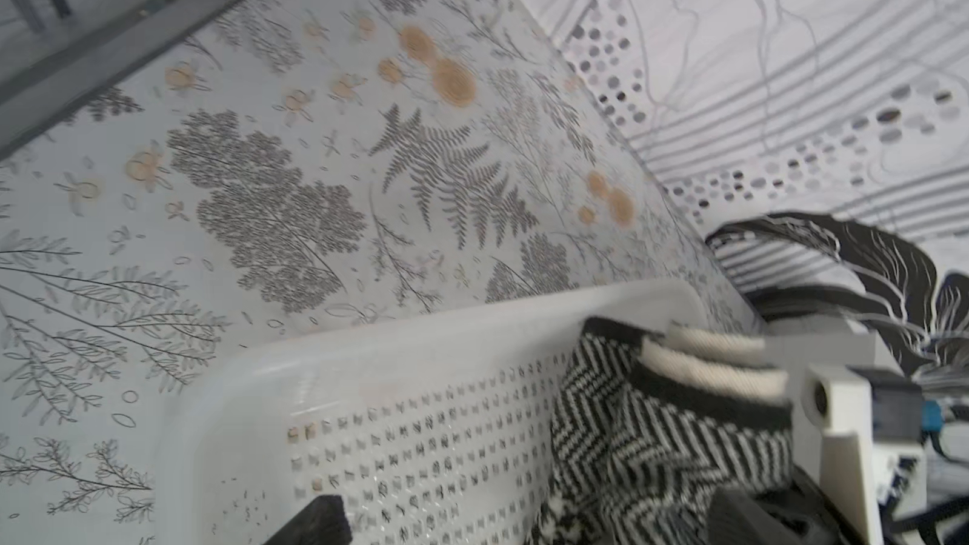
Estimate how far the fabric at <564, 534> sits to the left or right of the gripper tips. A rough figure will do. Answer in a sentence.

Relative to the jaws, the side-to-side position of the fabric at <564, 534> is 0.03 meters right.

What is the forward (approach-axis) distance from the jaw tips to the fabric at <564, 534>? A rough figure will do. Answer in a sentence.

The gripper's remaining advance to be level with the fabric at <564, 534> is 0.12 meters.

